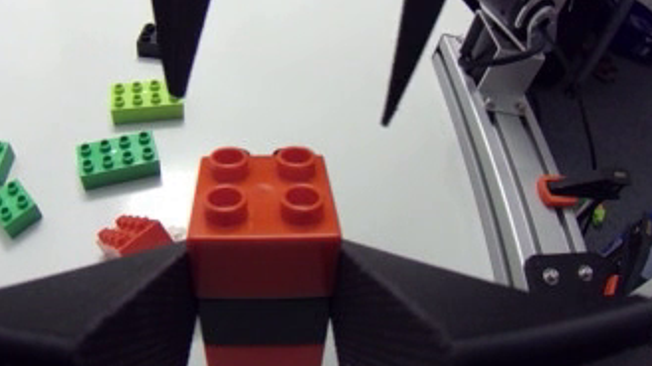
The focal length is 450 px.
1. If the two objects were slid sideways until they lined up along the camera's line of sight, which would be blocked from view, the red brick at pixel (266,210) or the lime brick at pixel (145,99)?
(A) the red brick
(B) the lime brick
B
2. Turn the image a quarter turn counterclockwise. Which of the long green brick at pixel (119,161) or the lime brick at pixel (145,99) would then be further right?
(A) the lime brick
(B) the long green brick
B
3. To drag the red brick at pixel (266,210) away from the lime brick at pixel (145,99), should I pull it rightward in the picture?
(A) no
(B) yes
B
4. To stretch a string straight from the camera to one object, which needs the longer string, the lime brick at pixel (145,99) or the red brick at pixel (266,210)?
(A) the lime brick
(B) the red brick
A
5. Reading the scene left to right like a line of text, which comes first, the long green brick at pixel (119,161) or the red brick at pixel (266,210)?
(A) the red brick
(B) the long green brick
B
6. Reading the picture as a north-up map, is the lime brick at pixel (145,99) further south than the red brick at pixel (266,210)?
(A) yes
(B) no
B
